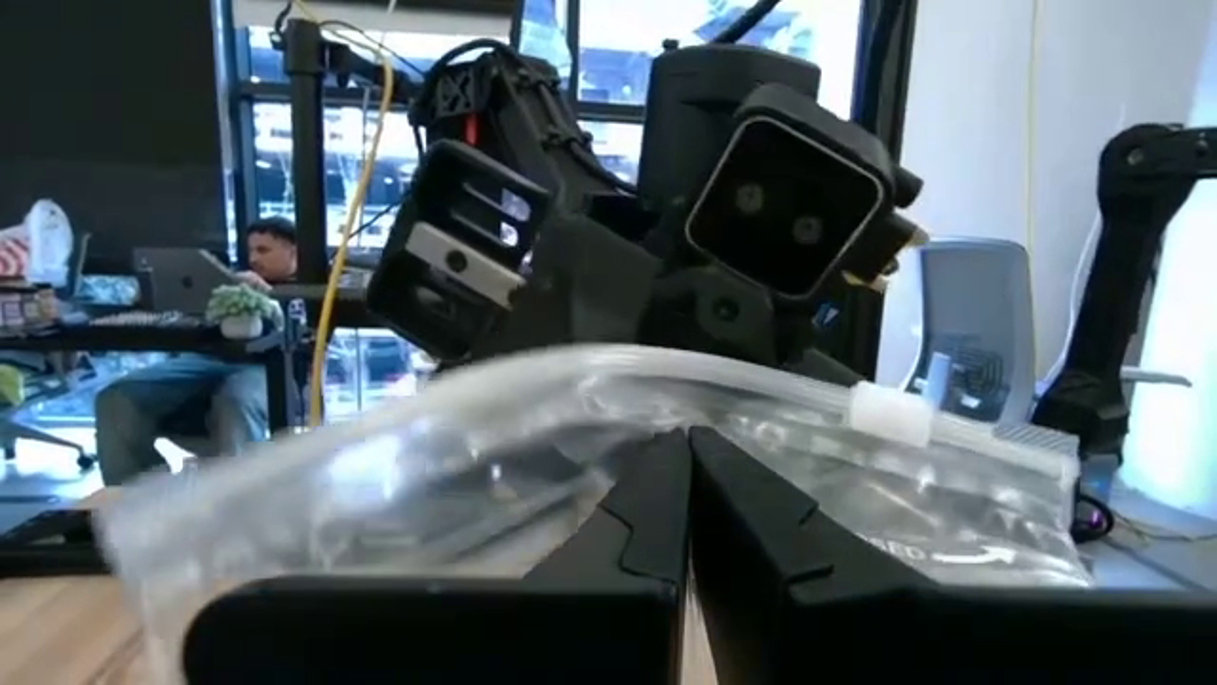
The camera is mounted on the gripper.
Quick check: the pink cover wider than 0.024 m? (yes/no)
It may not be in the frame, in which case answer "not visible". not visible
